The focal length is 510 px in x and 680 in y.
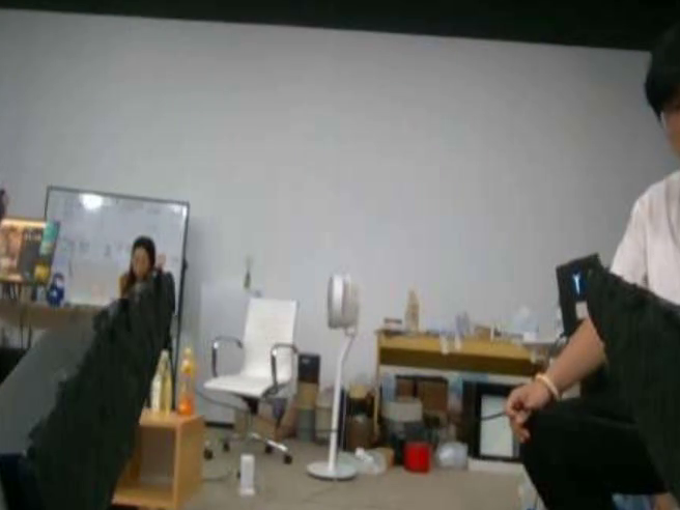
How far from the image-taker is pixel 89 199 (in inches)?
202.20

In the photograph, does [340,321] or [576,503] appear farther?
[340,321]

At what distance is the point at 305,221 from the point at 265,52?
145.4 centimetres

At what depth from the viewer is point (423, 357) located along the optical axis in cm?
432.2

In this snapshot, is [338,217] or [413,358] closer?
[413,358]

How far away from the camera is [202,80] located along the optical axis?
5464 millimetres

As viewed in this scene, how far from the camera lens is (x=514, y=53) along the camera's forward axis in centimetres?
545.0

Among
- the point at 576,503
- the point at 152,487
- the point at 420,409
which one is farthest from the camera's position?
the point at 420,409

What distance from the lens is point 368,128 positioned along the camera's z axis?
537.0cm

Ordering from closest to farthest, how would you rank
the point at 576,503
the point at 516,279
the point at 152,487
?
the point at 576,503, the point at 152,487, the point at 516,279

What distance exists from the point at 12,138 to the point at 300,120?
3032mm

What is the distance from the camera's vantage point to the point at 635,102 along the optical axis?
209.38 inches

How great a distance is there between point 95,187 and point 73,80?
0.917m

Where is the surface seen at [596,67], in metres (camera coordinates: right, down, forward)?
(2.737, -1.489, 5.408)

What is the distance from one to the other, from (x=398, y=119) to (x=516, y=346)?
87.81 inches

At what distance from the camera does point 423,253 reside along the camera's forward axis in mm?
5146

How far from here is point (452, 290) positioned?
16.656 ft

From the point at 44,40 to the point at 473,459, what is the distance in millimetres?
5394

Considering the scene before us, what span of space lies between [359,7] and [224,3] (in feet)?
4.768

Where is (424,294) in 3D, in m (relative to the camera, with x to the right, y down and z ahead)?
(0.862, 0.302, 5.062)

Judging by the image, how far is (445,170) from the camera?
528.7 centimetres

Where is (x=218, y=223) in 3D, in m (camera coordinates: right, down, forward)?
(-1.250, -0.244, 5.277)

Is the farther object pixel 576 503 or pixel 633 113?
pixel 633 113
